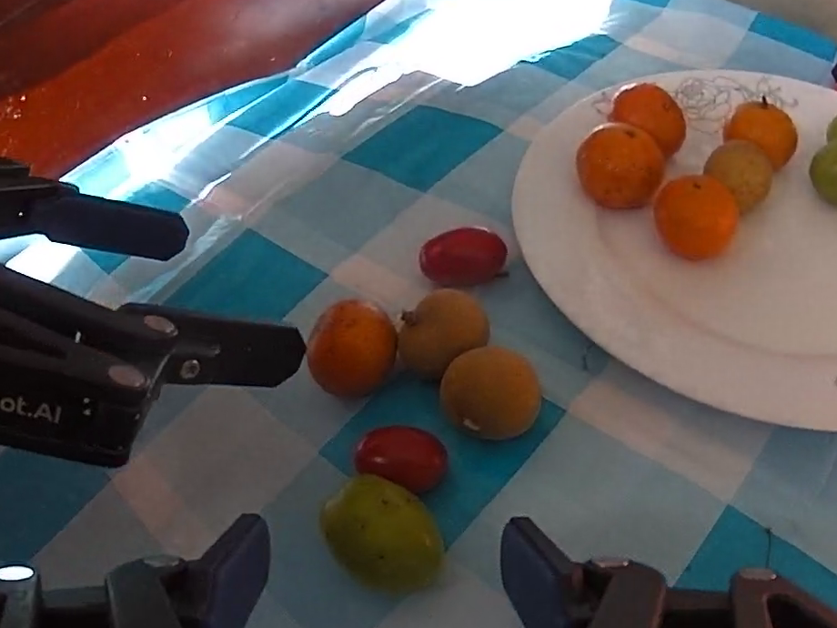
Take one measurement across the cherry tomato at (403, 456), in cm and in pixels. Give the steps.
Real span ~ 2.6 cm
Edges: (360, 441), (445, 471)
Span in the image = sqrt((445 - 360)**2 + (471 - 441)**2) = 90 px
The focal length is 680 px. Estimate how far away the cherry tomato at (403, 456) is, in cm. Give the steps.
Distance = focal length * real span / span in the image = 680 * 2.6 / 90 = 19.6 cm
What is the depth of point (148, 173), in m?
0.361
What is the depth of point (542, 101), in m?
0.307
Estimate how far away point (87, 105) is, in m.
0.334
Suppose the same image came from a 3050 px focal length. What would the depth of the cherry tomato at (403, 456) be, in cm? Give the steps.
Distance = focal length * real span / span in the image = 3050 * 2.6 / 90 = 88.1 cm
